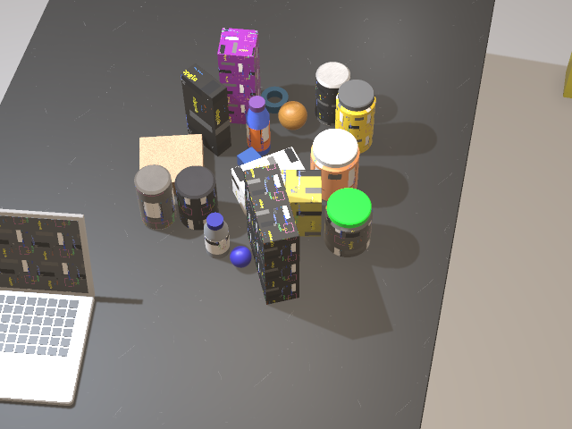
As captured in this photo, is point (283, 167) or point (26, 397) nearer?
point (26, 397)

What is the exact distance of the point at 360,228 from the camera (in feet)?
6.698

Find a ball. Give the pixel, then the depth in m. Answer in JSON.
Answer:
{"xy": [240, 256], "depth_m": 2.076}

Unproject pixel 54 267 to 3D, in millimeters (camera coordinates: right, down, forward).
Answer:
(-404, 93, 2019)

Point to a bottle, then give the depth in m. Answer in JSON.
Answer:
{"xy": [216, 236], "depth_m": 2.059}

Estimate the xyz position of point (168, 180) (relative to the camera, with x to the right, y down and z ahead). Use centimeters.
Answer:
(-21.0, -6.0, 206.7)

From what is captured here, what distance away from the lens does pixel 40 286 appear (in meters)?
2.054

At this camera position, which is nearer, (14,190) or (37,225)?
(37,225)

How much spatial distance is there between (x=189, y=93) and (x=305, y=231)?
0.338 m

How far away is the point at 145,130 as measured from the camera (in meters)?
2.286

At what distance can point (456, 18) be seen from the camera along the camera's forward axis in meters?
2.445

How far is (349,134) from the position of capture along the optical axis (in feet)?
6.960

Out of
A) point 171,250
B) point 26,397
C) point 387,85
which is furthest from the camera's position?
point 387,85

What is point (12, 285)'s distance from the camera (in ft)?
6.755

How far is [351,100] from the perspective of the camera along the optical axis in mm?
2134

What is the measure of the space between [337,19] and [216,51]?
26.7 cm

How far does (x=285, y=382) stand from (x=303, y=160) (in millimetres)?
472

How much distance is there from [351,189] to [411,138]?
26.1 cm

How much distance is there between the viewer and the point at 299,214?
6.824ft
